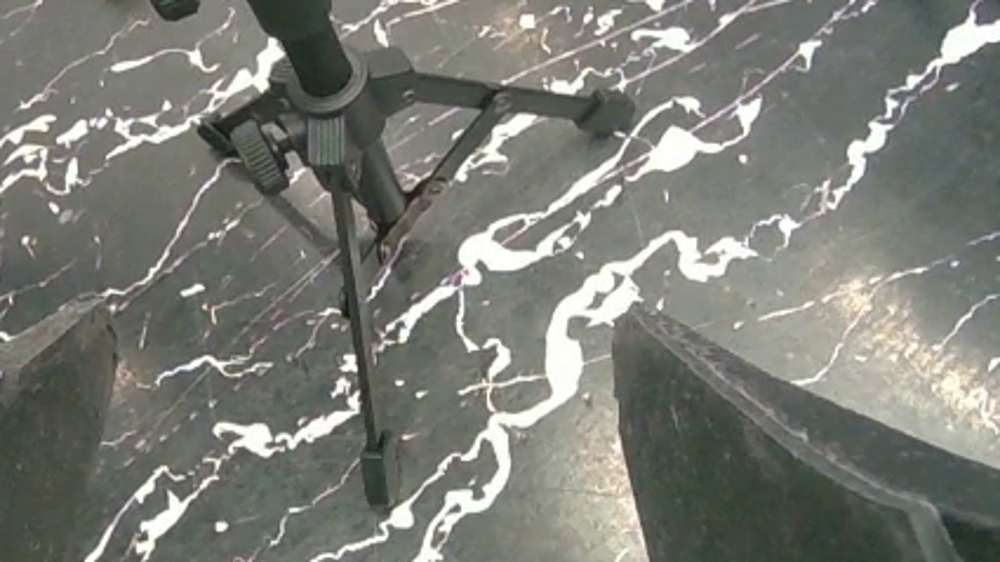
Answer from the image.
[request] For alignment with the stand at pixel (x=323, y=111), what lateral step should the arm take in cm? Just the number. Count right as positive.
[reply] -1.0
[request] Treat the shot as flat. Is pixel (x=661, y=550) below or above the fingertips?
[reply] below
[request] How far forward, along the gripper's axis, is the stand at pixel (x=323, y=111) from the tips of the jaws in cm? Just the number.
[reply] 9.4
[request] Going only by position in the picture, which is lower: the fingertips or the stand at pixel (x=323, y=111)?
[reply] the fingertips
